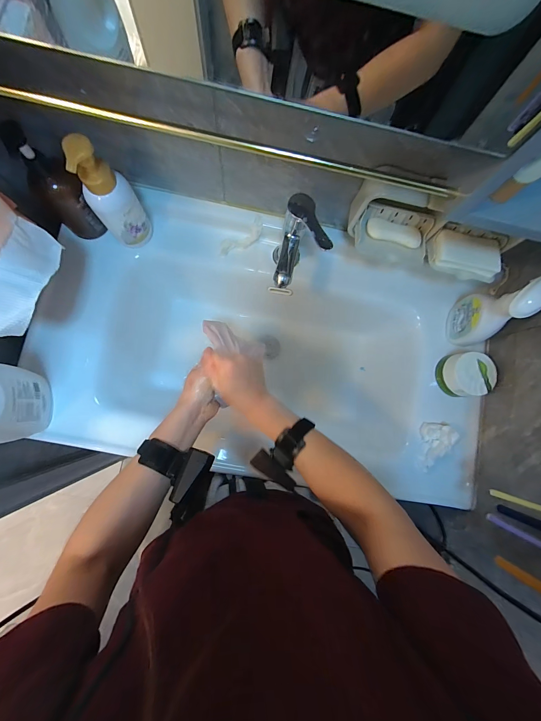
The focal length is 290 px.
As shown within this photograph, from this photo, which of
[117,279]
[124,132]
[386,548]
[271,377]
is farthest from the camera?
[271,377]

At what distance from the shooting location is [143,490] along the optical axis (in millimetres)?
365

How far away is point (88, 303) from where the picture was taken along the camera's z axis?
1.867 feet

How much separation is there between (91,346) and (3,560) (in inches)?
55.68

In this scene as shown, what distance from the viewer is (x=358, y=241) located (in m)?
0.469

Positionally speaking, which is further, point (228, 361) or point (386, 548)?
point (228, 361)

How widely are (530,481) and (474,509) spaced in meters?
0.136

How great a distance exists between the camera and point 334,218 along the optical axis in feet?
1.842

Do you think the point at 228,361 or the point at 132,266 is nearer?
the point at 228,361

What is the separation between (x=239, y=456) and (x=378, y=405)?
0.340 metres

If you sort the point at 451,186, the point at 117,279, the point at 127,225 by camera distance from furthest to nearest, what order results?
1. the point at 117,279
2. the point at 127,225
3. the point at 451,186

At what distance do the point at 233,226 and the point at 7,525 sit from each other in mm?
1514

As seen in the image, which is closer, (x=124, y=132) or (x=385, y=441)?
(x=124, y=132)

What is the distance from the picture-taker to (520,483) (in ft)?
1.637

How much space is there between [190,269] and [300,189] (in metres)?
0.291

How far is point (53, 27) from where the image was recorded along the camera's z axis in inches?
17.25

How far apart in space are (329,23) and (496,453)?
0.886 m

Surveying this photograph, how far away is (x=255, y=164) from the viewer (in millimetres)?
463

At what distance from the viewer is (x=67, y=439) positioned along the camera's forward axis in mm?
542

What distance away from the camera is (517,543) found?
475 millimetres

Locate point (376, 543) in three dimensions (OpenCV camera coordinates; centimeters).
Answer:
(11.4, 19.6, 31.3)

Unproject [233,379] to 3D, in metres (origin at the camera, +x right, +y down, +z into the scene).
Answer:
(-0.054, 0.027, 0.418)

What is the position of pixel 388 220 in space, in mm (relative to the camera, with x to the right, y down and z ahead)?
(197, -234, 486)
